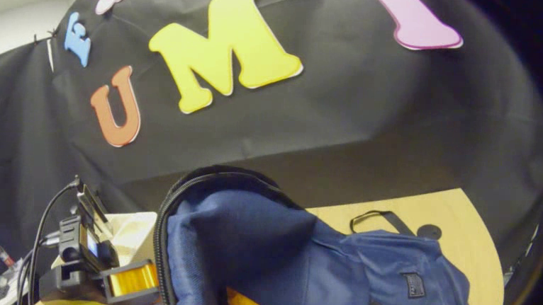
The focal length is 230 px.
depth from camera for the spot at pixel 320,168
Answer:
~57.2 centimeters.
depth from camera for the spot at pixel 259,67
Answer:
~55.7 centimeters.
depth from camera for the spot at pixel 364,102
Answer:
~49.0 centimeters.
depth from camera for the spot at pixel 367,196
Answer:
~55.8 centimeters.
